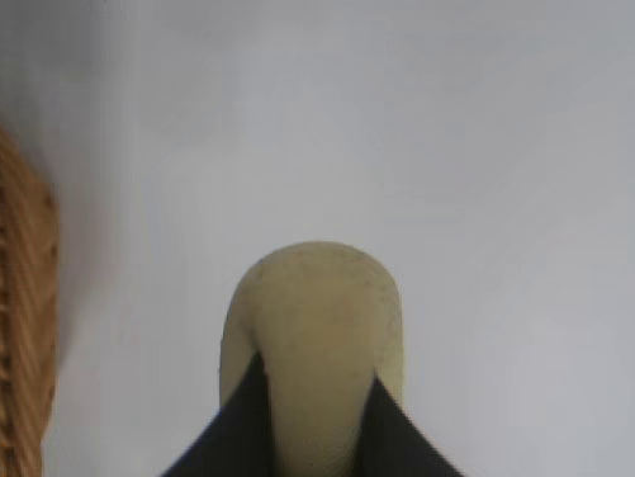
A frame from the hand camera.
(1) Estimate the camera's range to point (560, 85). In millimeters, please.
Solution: 286
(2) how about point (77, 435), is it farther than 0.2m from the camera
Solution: yes
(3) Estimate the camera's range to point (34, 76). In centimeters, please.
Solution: 29.8
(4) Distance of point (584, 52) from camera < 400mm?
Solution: yes
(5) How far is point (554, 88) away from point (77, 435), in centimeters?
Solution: 27.4
